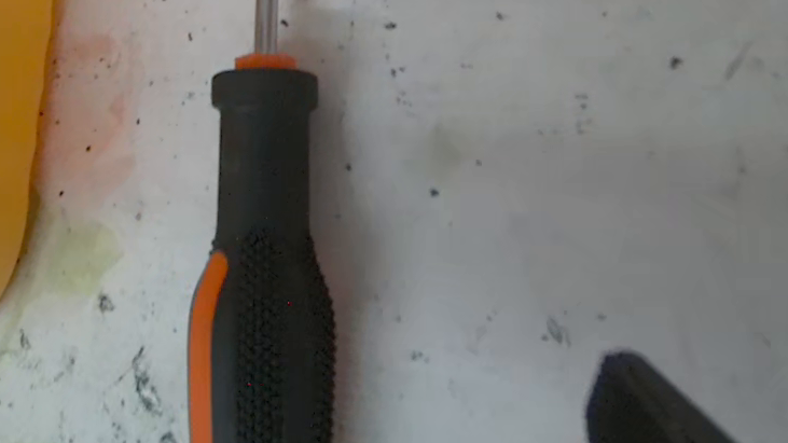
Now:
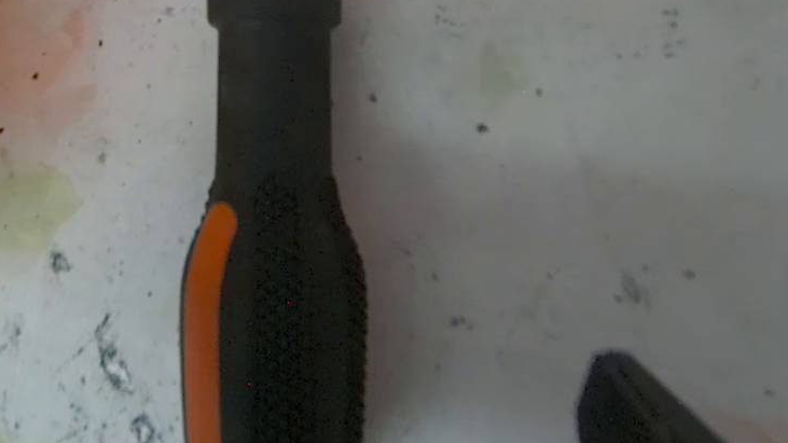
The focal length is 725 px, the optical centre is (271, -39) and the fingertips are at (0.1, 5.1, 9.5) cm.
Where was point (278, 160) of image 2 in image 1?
[261, 217]
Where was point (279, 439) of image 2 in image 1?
[259, 440]
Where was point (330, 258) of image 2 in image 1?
[301, 297]
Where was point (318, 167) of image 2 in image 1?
[296, 224]
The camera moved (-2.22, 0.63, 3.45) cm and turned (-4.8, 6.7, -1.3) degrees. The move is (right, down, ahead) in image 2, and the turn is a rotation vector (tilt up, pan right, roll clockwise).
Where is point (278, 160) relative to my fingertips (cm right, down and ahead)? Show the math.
In image 1: (261, 217)
Lens distortion: small
Corrected for the turn = (261, 217) rotated by (4.8, -6.7, 1.3) degrees = (172, 151)
Disparity in x = 172 - 278 = -106 px
Pixels from centre = 172 - 271 = -99 px
Depth = (focal length * move right - pixels from centre * move ahead) / disparity = (725 * (-2.22) - (-99) * 3.45) / (-106) = (-1609.5 - (-341.55)) / (-106) = -1267.95 / (-106) = 12.0 cm
Right of the camera: about 0.1 cm
Down from the camera: about 3.1 cm
Offset = (right, down, depth) - fingertips = (0.1, 3.1, 12.0) - (0.1, 5.1, 9.5) = (0.0, -2.0, 2.5) cm
Between the fingers? no
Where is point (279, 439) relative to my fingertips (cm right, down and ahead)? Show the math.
In image 1: (259, 440)
Lens distortion: small
Corrected for the turn = (259, 440) rotated by (4.8, -6.7, 1.3) degrees = (167, 360)
Disparity in x = 167 - 279 = -112 px
Pixels from centre = 167 - 271 = -104 px
Depth = (focal length * move right - pixels from centre * move ahead) / disparity = (725 * (-2.22) - (-104) * 3.45) / (-112) = (-1609.5 - (-358.8)) / (-112) = -1250.7 / (-112) = 11.2 cm
Right of the camera: about 0.1 cm
Down from the camera: about 6.9 cm
Offset = (right, down, depth) - fingertips = (0.1, 6.9, 11.2) - (0.1, 5.1, 9.5) = (0.0, 1.8, 1.7) cm
Between the fingers? no
